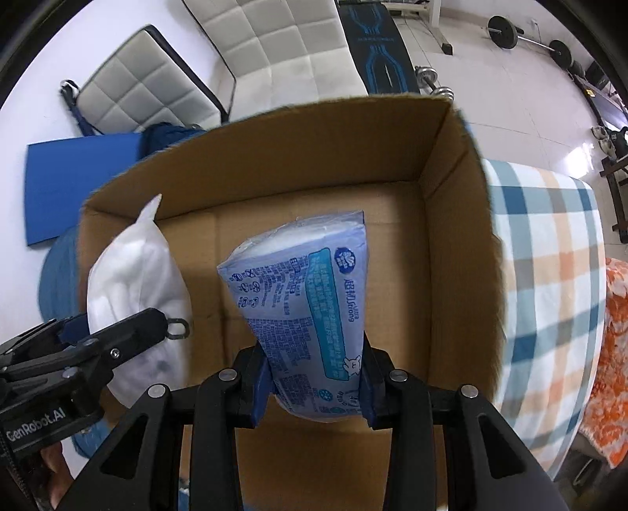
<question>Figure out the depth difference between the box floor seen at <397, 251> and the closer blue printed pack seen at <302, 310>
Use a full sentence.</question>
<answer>Depth-wise, the box floor seen at <397, 251> exceeds the blue printed pack seen at <302, 310> by 111 mm.</answer>
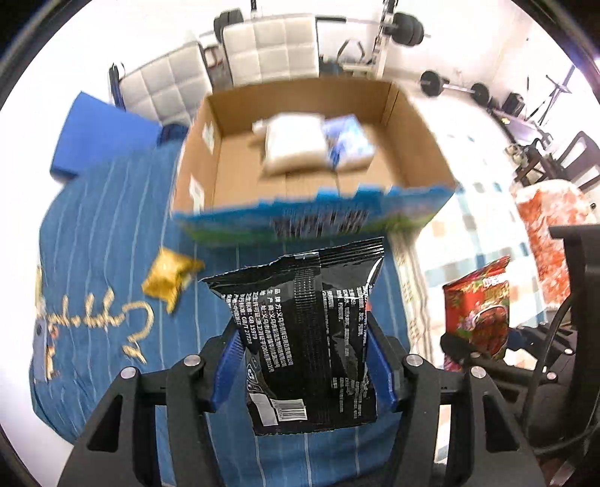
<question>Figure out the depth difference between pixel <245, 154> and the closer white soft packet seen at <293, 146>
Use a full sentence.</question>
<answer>Depth-wise, pixel <245, 154> exceeds the white soft packet seen at <293, 146> by 57 mm.</answer>
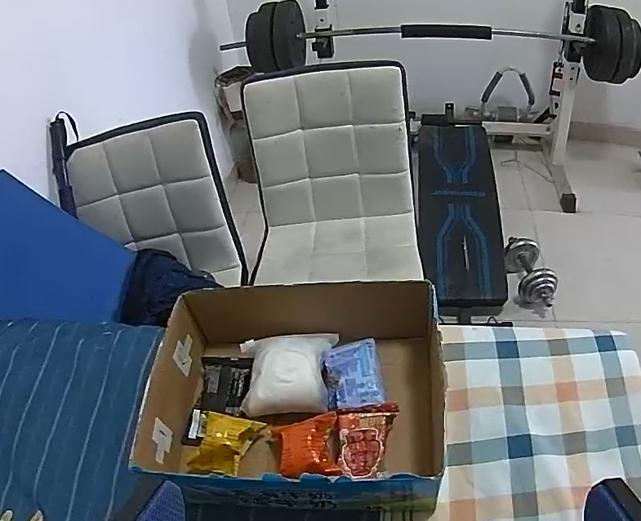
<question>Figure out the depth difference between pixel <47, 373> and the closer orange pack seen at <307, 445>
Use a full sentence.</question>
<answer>Depth-wise, pixel <47, 373> exceeds the orange pack seen at <307, 445> by 180 mm.</answer>
